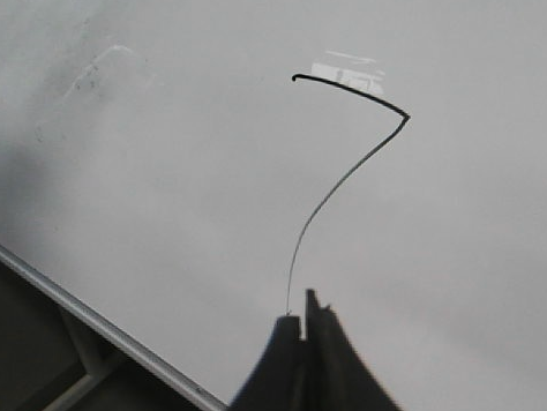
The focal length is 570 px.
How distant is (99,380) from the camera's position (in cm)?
133.3

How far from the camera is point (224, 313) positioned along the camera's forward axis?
1.659 ft

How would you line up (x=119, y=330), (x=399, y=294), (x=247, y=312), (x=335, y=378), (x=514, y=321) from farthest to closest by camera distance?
(x=119, y=330)
(x=247, y=312)
(x=399, y=294)
(x=514, y=321)
(x=335, y=378)

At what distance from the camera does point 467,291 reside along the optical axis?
38.1cm

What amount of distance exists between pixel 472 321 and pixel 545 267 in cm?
6.0

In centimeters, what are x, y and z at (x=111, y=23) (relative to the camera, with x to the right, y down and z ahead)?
(-16.6, -18.7, 59.4)

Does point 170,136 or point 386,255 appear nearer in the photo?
point 386,255

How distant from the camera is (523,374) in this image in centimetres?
36.0

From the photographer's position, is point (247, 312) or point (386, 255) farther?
point (247, 312)

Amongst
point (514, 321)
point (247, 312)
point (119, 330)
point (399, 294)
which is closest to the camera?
point (514, 321)

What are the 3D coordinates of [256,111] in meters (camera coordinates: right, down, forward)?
(-0.014, -0.081, 0.489)

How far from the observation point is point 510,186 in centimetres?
36.6

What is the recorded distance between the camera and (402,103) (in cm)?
41.4

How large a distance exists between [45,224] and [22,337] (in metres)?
0.590

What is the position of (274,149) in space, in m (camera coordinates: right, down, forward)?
(0.001, -0.047, 0.479)

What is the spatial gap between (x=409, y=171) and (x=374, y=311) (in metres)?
0.107

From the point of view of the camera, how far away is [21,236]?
2.240 feet

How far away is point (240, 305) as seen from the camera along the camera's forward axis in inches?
19.51

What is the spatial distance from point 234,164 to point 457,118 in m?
0.198

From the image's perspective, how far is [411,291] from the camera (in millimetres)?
405

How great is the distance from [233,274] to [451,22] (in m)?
0.268

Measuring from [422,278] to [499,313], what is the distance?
0.056 meters

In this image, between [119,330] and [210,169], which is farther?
[119,330]
